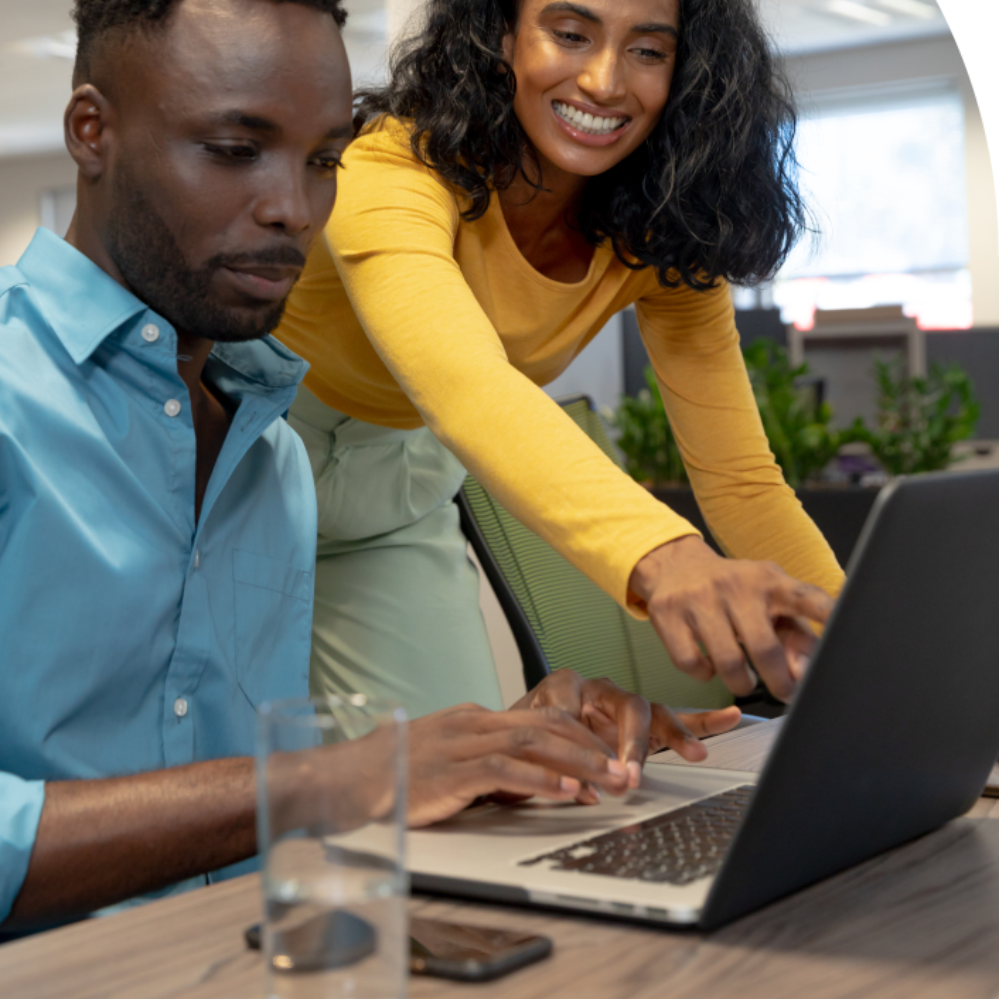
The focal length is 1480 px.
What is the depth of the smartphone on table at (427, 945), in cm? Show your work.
Edges: (253, 924), (530, 964)
True size ≈ 12.3 cm
Size in pixels = √((530 − 253)² + (964 − 924)²) = 280 px
Depth = focal length × true size / size in pixels = 1480 × 12.3 / 280 = 65.0 cm
